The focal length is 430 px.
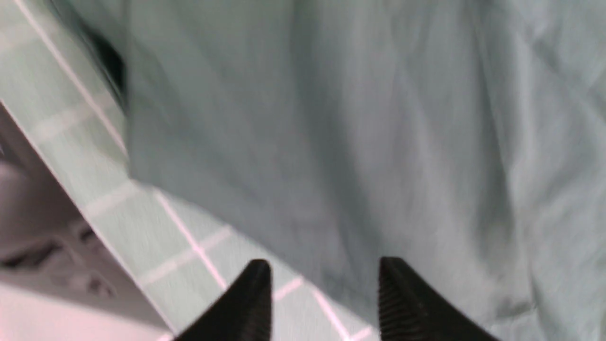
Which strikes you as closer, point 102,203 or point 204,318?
point 204,318

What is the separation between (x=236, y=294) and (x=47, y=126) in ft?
0.623

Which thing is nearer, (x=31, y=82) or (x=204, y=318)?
(x=204, y=318)

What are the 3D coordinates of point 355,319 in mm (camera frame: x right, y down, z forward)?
(27, 87, 267)

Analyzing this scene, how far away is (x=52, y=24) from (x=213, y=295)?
17.0 cm

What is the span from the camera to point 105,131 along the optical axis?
230 mm

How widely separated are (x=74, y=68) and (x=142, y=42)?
41 millimetres

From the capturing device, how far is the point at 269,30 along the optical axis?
0.221 meters

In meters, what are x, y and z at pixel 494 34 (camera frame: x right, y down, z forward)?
(0.096, -0.076, 0.228)

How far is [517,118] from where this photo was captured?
0.770ft

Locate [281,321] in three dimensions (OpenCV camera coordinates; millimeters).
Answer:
(-19, 88, 265)

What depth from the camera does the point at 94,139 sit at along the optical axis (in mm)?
230

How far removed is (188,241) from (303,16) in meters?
0.140

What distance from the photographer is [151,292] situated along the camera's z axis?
0.837 feet

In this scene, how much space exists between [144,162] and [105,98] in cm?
3.9

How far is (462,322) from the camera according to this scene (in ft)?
0.269

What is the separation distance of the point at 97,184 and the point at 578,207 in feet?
0.881

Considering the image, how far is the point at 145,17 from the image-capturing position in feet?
0.707

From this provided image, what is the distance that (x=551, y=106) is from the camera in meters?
0.234

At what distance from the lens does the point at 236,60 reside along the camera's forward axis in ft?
0.728

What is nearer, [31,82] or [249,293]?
[249,293]
